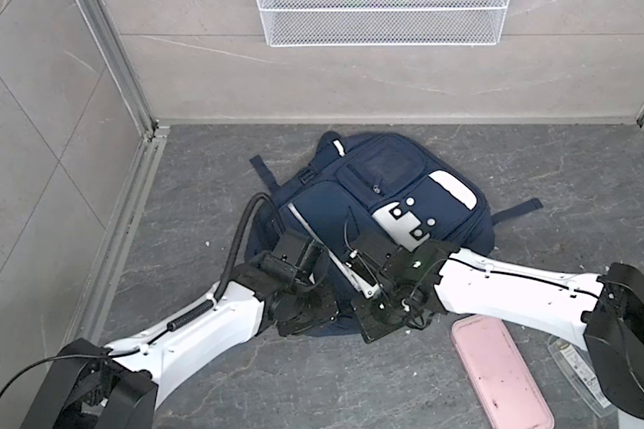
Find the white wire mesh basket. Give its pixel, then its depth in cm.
(464, 1), 90.6 cm
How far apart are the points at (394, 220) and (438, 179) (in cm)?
12.8
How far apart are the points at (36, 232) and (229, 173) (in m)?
0.379
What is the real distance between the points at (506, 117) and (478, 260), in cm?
73.8
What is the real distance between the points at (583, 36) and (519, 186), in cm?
33.9
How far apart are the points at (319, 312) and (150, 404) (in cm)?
36.7
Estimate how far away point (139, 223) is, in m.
1.061
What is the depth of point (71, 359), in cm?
44.6
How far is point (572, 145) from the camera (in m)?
1.195
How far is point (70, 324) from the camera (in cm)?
97.5
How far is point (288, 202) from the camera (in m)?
1.015
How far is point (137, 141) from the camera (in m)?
1.265
